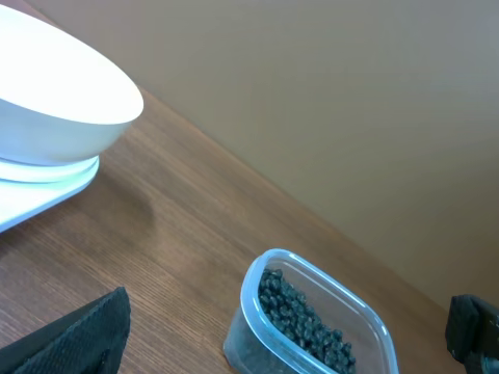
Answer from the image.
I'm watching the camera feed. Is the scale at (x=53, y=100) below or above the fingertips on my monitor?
The scale at (x=53, y=100) appears above the fingertips in the picture.
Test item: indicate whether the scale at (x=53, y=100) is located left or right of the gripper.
Left, no doubt.
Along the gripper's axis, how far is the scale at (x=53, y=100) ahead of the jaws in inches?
10.6 inches from the fingertips.
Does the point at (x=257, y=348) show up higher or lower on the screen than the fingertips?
In the shot, the point at (x=257, y=348) appears lower than the fingertips.
